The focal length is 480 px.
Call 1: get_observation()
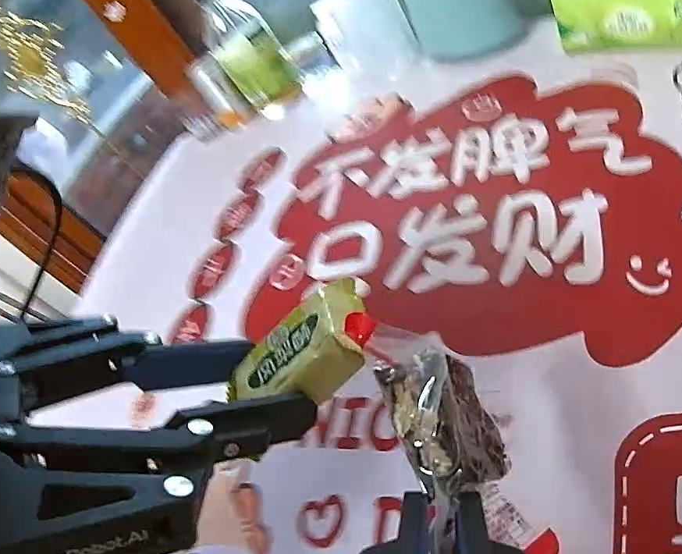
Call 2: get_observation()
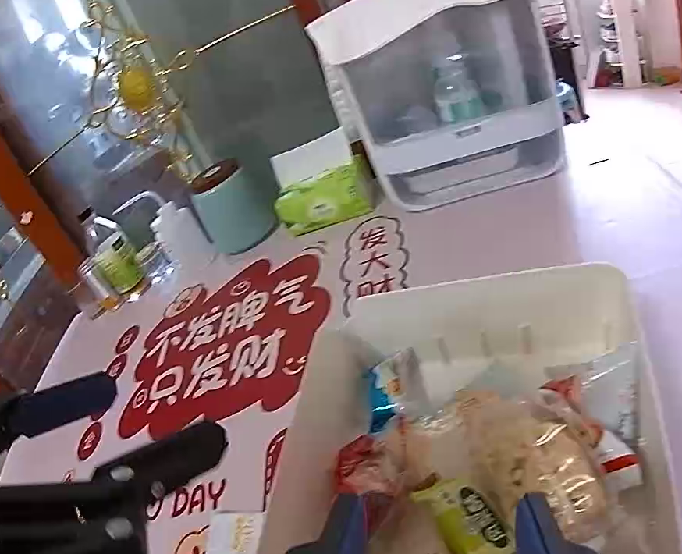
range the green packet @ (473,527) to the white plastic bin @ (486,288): 182 mm
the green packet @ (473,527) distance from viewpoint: 238 mm
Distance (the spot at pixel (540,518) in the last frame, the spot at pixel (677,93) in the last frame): 3162 mm
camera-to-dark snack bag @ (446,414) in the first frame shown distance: 115 mm
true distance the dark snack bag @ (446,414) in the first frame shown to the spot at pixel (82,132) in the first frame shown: 1627 mm
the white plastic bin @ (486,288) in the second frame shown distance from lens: 354 mm
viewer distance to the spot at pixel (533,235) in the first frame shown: 268 mm
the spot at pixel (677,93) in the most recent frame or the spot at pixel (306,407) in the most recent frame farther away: the spot at pixel (677,93) in the most recent frame
